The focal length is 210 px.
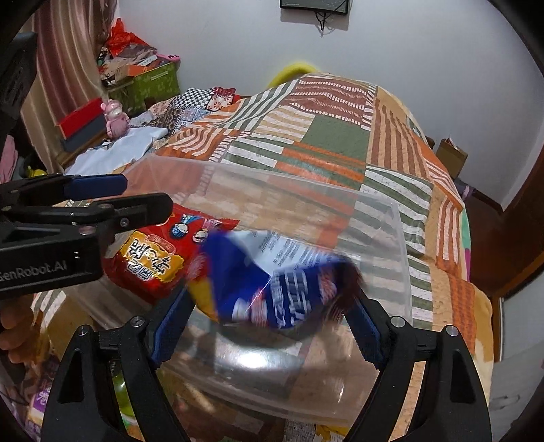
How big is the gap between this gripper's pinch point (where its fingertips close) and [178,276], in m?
0.07

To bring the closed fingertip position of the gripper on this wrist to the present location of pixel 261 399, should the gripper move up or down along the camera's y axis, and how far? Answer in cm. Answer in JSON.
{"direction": "down", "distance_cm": 9.2}

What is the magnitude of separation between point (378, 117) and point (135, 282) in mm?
495

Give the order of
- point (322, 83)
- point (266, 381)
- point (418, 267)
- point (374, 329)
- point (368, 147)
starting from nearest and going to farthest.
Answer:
point (374, 329) < point (266, 381) < point (418, 267) < point (368, 147) < point (322, 83)

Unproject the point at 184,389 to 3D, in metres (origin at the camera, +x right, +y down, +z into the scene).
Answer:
(-0.062, 0.125, 0.116)

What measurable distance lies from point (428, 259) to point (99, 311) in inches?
15.72

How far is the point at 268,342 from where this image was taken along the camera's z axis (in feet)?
0.48

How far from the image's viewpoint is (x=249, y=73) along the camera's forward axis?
1208 mm

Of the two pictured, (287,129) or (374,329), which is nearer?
(374,329)

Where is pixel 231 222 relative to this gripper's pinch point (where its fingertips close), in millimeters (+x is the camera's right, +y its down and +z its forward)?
(-35, -40, 78)

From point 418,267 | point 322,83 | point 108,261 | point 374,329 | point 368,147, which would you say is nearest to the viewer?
point 374,329

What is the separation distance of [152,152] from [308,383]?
744mm

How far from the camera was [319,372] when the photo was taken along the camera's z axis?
128 millimetres

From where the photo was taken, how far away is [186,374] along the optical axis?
12.5 centimetres

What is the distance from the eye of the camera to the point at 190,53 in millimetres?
1146

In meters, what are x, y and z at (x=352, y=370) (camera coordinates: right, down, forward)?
(0.069, 0.115, 0.128)

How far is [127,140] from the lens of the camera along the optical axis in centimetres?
67.4

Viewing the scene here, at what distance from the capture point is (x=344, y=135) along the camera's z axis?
1.086 ft

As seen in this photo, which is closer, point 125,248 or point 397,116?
point 125,248

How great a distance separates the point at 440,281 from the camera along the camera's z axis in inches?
6.90

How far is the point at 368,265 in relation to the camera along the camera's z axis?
0.19m

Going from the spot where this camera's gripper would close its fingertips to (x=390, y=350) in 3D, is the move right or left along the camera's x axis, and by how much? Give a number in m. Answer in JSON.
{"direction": "right", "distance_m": 0.046}

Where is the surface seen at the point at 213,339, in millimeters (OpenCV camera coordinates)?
(-41, 90, 146)

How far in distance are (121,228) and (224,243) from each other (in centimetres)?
5.3

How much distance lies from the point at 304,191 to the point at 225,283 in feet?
0.38

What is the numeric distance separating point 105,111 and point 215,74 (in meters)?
0.94

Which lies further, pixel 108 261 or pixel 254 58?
pixel 254 58
